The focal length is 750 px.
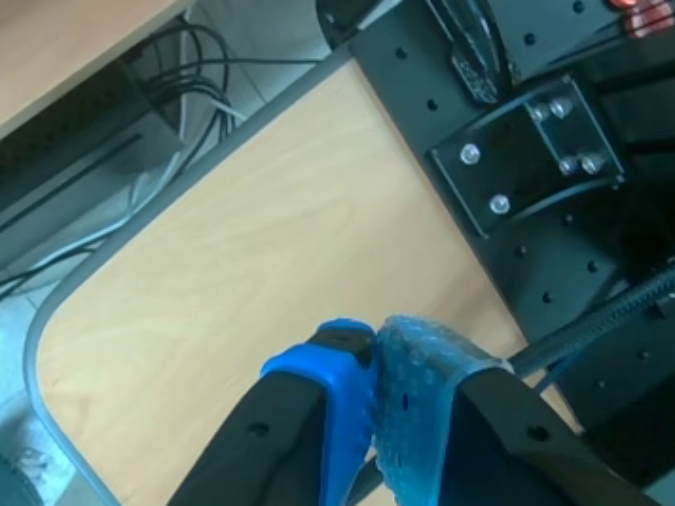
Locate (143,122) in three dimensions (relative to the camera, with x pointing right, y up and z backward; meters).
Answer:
(-0.157, 0.105, -0.609)

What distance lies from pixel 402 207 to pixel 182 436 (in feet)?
0.565

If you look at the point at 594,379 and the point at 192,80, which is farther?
the point at 192,80

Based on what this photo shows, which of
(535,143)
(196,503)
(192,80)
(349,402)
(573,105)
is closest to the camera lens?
(196,503)

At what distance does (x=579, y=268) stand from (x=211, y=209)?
0.659 feet

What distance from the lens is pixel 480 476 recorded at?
0.313ft

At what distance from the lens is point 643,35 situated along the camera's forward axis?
11.55 inches

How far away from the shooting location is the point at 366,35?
0.392 metres

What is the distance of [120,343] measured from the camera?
389mm

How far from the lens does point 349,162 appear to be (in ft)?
1.313

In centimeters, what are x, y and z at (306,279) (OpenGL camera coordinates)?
(-1.7, -1.5, -40.1)

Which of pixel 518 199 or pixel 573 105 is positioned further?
pixel 518 199

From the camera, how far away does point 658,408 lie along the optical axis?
40.2 centimetres

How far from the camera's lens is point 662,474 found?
355mm

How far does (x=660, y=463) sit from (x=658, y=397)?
5.8 centimetres

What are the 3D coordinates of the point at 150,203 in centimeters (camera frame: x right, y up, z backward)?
(-9.8, 2.5, -39.1)

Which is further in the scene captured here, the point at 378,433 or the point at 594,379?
the point at 594,379

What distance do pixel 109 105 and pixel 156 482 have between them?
0.959 ft

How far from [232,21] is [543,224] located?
0.784 meters

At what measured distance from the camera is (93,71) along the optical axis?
404 mm

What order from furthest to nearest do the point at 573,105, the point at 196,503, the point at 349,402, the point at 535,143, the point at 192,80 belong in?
the point at 192,80
the point at 535,143
the point at 573,105
the point at 349,402
the point at 196,503

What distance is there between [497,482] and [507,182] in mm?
317

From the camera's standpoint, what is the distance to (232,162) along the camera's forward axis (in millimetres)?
391
